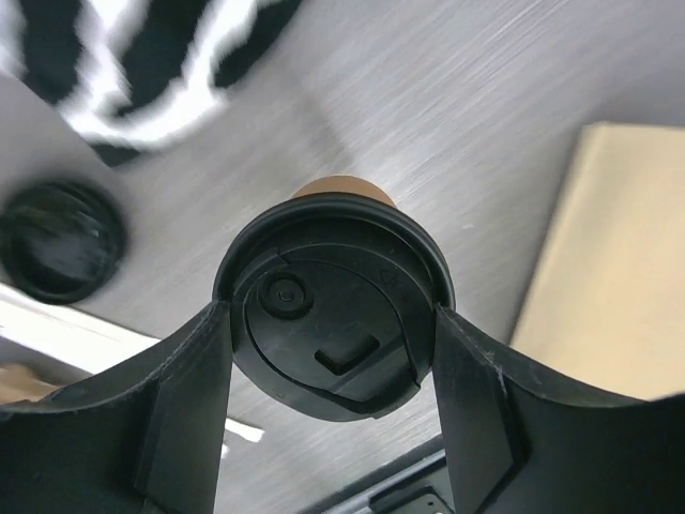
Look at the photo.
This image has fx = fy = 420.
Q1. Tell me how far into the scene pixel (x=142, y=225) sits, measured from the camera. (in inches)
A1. 12.6

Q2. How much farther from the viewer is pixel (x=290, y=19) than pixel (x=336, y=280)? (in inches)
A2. 5.2

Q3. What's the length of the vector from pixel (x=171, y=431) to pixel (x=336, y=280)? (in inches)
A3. 2.7

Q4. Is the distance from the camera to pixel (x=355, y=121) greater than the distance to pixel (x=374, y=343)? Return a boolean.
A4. True

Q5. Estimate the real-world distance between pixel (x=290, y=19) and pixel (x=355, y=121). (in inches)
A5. 3.0

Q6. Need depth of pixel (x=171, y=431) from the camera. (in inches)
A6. 3.3

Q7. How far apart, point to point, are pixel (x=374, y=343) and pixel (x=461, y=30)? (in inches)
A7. 9.3

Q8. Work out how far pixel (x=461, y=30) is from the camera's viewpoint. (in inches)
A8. 11.0

